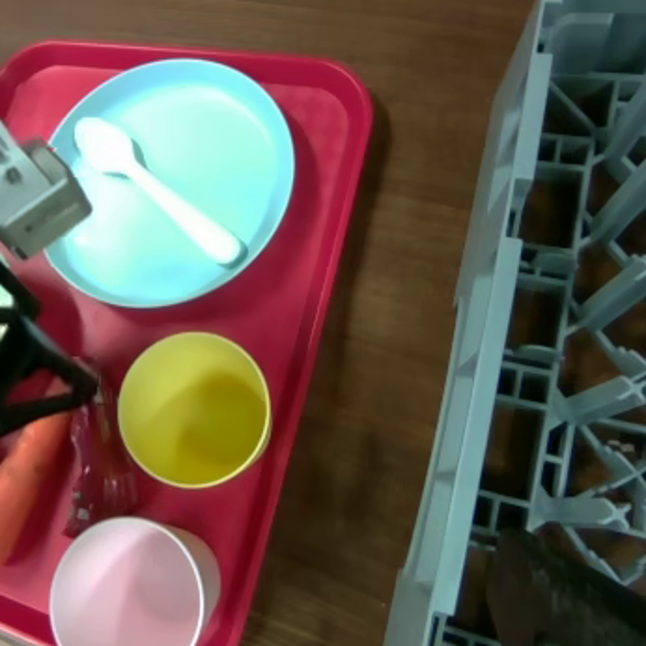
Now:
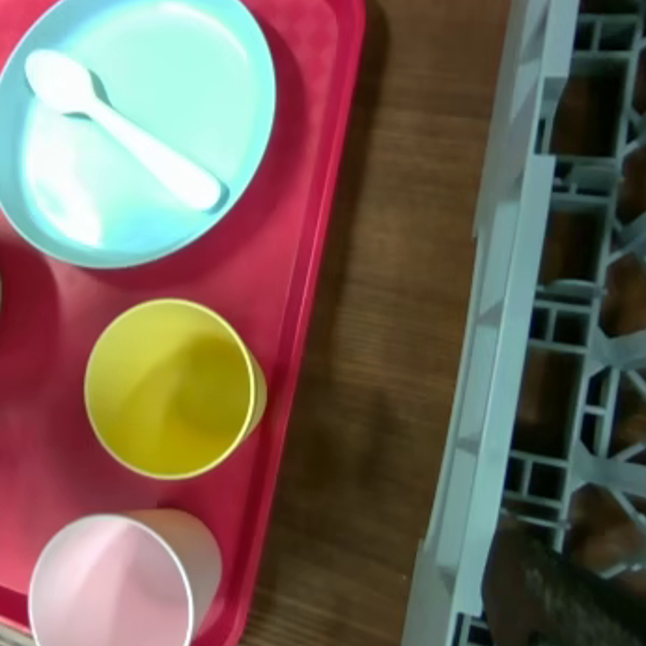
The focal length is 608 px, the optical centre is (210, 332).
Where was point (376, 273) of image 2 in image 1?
[370, 331]
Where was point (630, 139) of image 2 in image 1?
[584, 234]
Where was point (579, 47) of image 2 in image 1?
[543, 158]
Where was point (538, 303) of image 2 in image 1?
[506, 364]
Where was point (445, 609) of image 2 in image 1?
[422, 619]
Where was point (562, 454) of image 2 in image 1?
[526, 496]
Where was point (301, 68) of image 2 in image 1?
[316, 152]
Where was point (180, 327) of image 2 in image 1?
[200, 361]
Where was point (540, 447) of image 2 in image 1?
[507, 489]
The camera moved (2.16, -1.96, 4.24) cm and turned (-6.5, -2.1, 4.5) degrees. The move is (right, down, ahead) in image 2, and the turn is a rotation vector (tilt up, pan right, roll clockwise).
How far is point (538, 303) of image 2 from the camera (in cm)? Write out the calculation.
In image 1: (506, 364)
Lens distortion: small
With the camera's turn undone = (506, 364) rotated by (6.5, 2.1, -4.5) degrees = (534, 270)
Shift in y = 270 - 303 = -33 px
Pixels from centre = 270 - 332 = -62 px
Depth = (focal length × move down - pixels from centre × move ahead) / shift = (608 × (-1.96) - (-62) × 4.24) / (-33) = (-1191.68 - (-262.88)) / (-33) = -928.8 / (-33) = 28.1 cm
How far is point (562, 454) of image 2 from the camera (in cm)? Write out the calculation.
In image 1: (526, 496)
Lens distortion: small
With the camera's turn undone = (526, 496) rotated by (6.5, 2.1, -4.5) degrees = (557, 401)
Shift in y = 401 - 454 = -53 px
Pixels from centre = 401 - 332 = 69 px
Depth = (focal length × move down - pixels from centre × move ahead) / shift = (608 × (-1.96) - 69 × 4.24) / (-53) = (-1191.68 - 292.56) / (-53) = -1484.24 / (-53) = 28.0 cm
